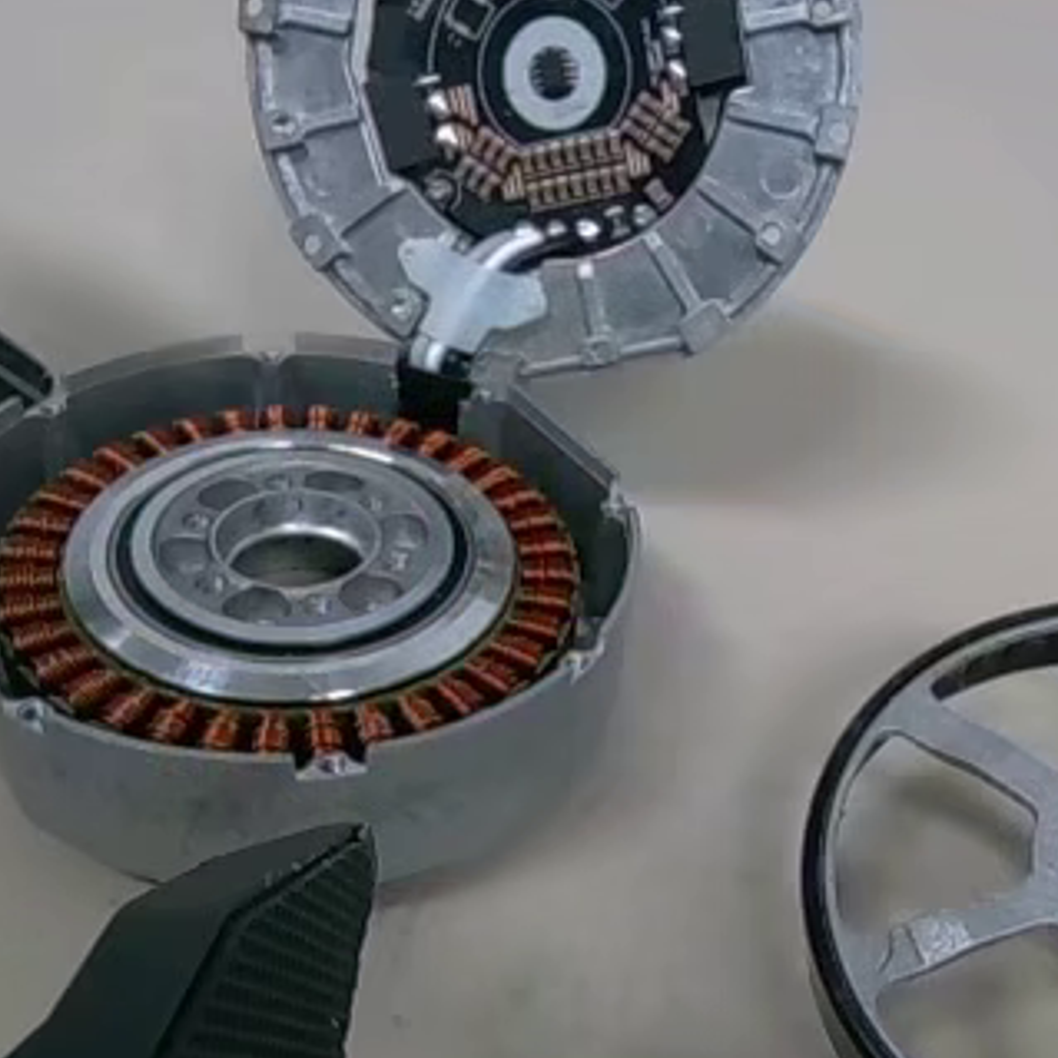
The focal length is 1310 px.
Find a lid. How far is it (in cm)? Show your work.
Pixel: (555, 144)
Edge pixels: (266, 154), (847, 154)
Size in the image = 847 - 266 = 581 px
Physical size ≈ 8.9 cm
Distance = focal length · physical size / size in the image = 1310 · 8.9 / 581 = 20.1 cm
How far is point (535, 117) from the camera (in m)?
0.200
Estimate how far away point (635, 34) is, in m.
0.196
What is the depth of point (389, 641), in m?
0.167
